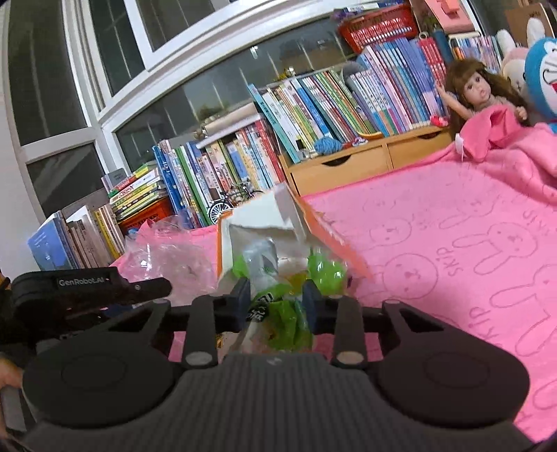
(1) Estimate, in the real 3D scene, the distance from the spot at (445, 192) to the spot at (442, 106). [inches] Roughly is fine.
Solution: Just about 13 in.
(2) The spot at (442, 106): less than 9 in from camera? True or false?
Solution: false
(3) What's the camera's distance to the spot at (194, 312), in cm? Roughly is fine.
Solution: About 8 cm.
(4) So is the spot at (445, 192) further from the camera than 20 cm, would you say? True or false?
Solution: true
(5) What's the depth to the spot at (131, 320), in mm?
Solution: The depth is 72 mm.
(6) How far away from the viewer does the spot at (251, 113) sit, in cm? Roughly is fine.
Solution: It's roughly 64 cm from the lens.
